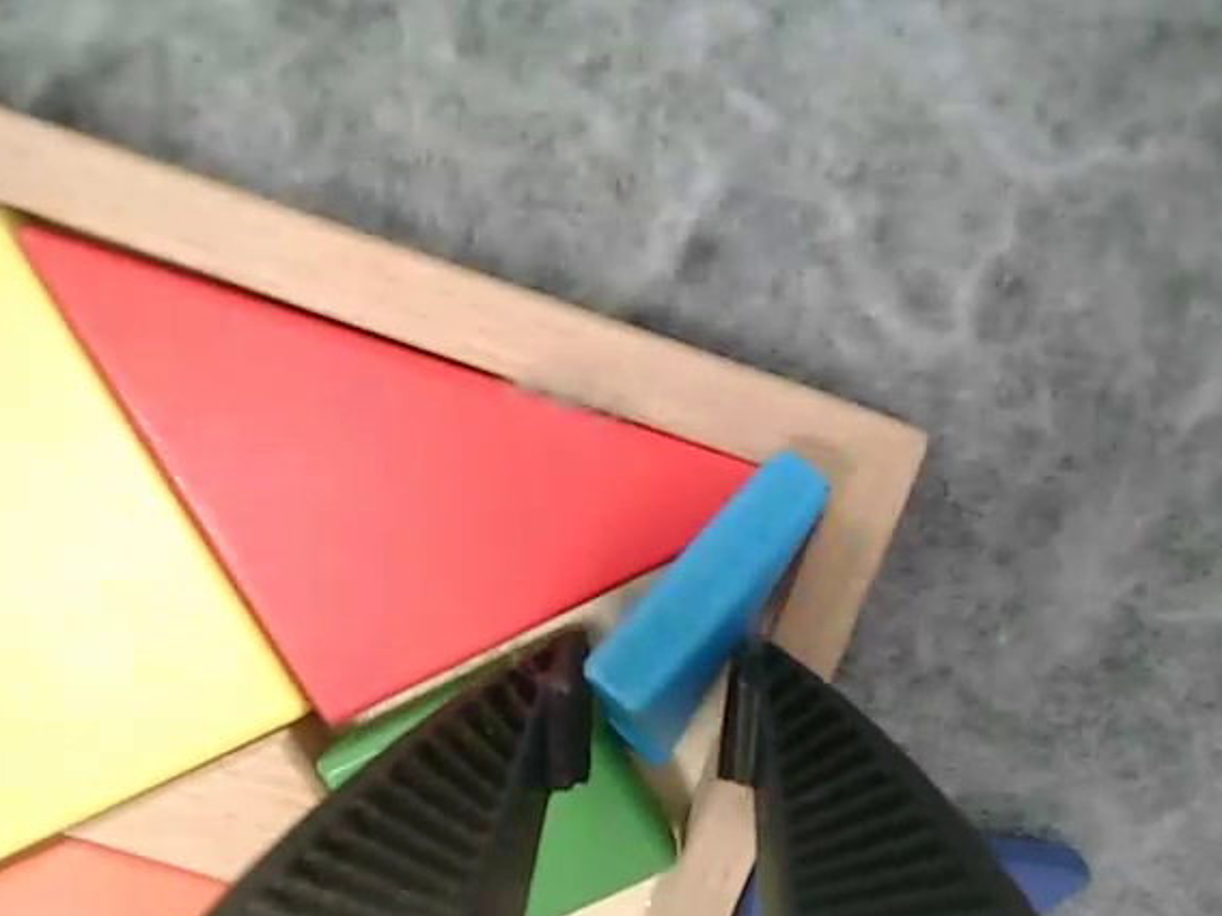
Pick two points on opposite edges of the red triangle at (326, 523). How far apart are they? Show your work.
Actual size: about 4.2 cm
Opposite edges: (282, 656), (388, 344)
Size in pixels = sqrt((388 - 282)^2 + (656 - 344)^2) = 330 px
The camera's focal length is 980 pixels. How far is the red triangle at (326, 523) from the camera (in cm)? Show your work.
Distance from the camera = focal length * actual size / size in pixels = 980 * 4.2 / 330 = 12.5 cm
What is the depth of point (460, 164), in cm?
12.2
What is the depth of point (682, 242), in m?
0.124
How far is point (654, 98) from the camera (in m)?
0.120
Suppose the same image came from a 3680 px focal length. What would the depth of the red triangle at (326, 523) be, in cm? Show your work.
Distance from the camera = focal length * actual size / size in pixels = 3680 * 4.2 / 330 = 46.8 cm
